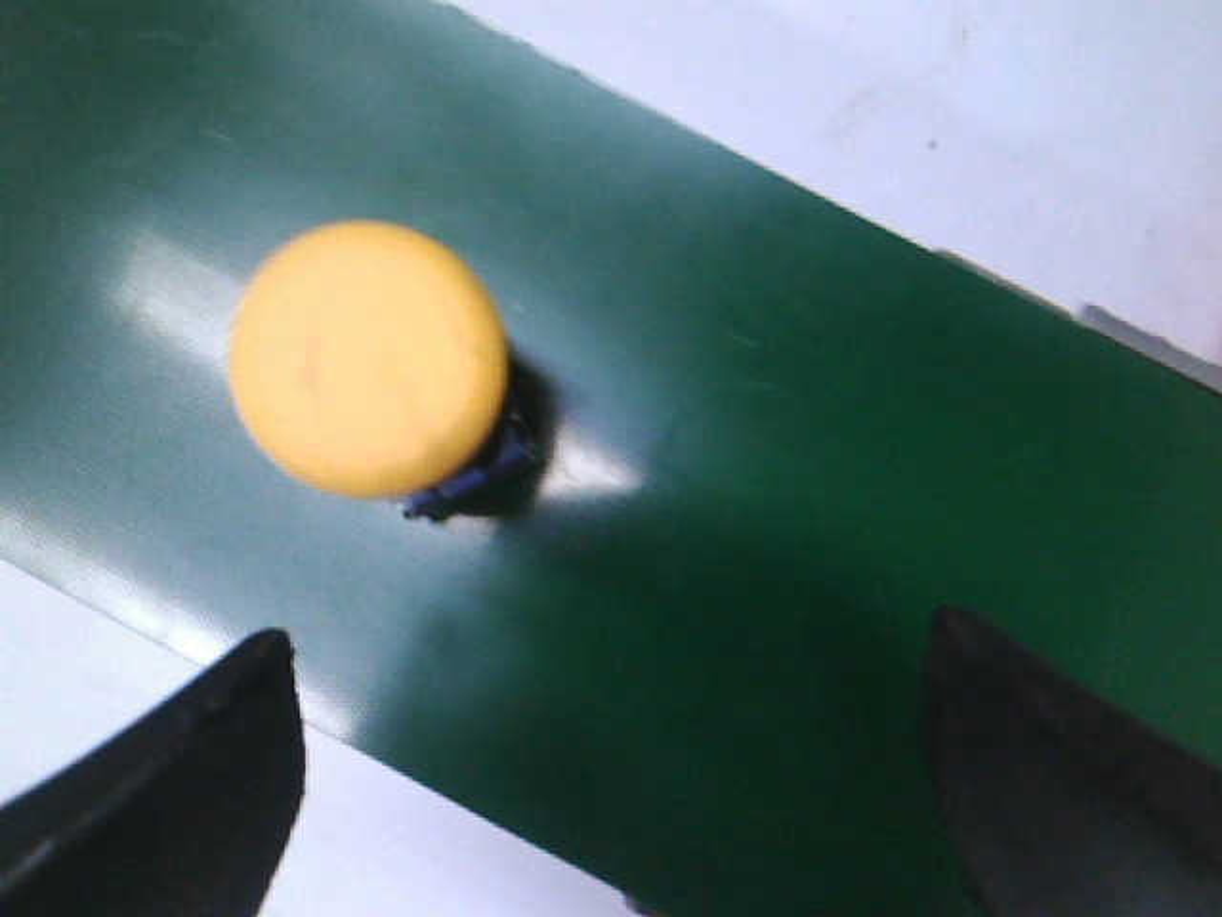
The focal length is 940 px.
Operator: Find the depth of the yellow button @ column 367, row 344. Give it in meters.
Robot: It's roughly 0.121 meters from the lens.
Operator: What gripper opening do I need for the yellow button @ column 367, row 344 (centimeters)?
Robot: Best guess: 3.7 centimeters.
